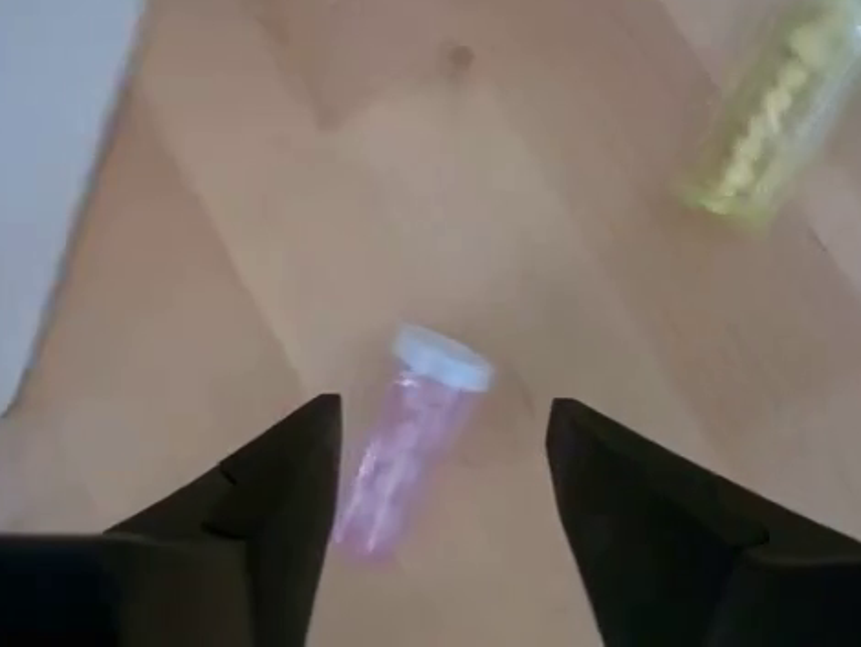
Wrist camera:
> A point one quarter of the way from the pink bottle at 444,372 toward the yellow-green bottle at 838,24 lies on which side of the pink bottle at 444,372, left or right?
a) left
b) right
b) right
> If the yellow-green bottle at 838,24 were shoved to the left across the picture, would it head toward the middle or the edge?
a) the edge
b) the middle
b) the middle
